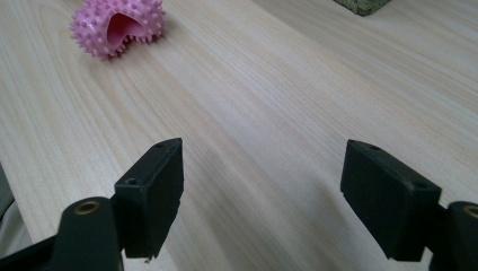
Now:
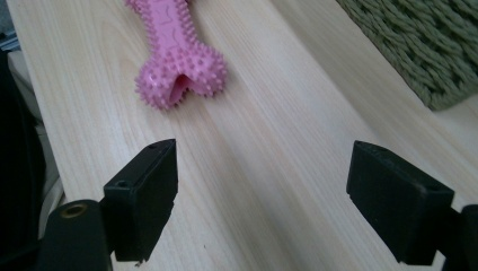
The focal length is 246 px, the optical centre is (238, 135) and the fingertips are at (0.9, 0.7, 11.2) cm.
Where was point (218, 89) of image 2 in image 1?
[158, 29]
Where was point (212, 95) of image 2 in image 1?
[153, 39]
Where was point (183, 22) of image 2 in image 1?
out of view
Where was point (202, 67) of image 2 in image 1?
[135, 1]
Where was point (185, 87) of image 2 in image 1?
[125, 35]
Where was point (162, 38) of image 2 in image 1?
out of view
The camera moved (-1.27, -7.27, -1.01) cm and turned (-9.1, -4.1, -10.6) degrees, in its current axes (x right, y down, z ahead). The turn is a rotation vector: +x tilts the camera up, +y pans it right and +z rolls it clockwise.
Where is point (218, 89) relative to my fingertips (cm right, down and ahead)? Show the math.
In image 1: (158, 29)
Lens distortion: small
With the camera's turn undone = (158, 29) rotated by (9.1, 4.1, 10.6) degrees = (197, -31)
Shift in y = -31 - 89 = -120 px
Pixels from centre = -31 - 135 = -166 px
Depth = (focal length · move down - pixels from centre · move ahead) / shift = (246 · (-7.27) - (-166) · (-1.01)) / (-120) = (-1788.42 - 167.66) / (-120) = -1956.08 / (-120) = 16.3 cm
Right of the camera = (x - centre x) · depth / focal length = (218 - 238) · 16.3 / 246 = -1.3 cm
Down from the camera = (y - centre y) · depth / focal length = (89 - 135) · 16.3 / 246 = -3.0 cm
Offset = (right, down, depth) - fingertips = (-1.3, -3.0, 16.3) - (0.9, 0.7, 11.2) = (-2.2, -3.7, 5.1) cm
Between the fingers? no
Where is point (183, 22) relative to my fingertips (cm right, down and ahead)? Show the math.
In image 1: out of view, so can't triangulate
Depth ≈ 16.1 cm
Right of the camera = (x - centre x) · depth / focal length = (183 - 238) · 16.1 / 246 = -3.6 cm
Down from the camera = (y - centre y) · depth / focal length = (22 - 135) · 16.1 / 246 = -7.4 cm
Offset = (right, down, depth) - fingertips = (-3.6, -7.4, 16.1) - (0.9, 0.7, 11.2) = (-4.5, -8.1, 4.9) cm
Between the fingers? no
